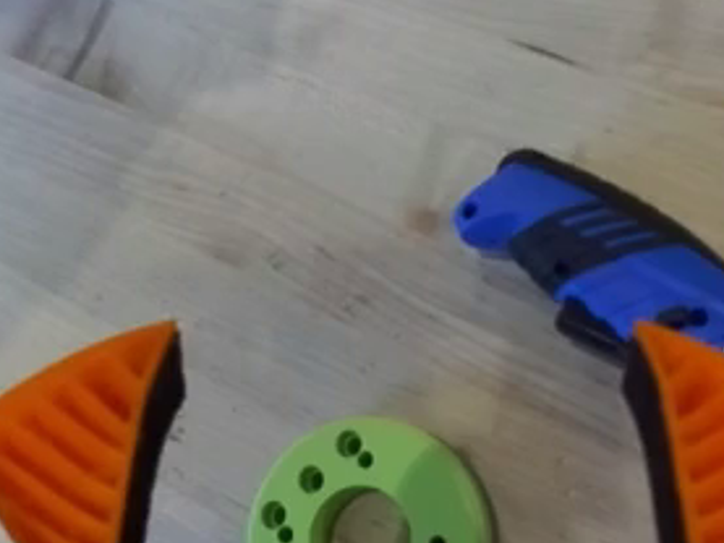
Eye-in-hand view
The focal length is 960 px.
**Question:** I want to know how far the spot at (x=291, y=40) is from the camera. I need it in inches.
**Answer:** 16.6 in.

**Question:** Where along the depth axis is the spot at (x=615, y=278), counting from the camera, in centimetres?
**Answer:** 30.1 cm.

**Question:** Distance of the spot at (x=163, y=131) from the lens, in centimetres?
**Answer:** 42.9 cm.

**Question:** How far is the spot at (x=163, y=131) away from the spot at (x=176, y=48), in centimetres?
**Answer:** 4.1 cm.

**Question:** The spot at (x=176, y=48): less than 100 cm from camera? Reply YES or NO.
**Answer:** YES.

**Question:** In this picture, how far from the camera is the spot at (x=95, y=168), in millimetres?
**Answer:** 436 mm.

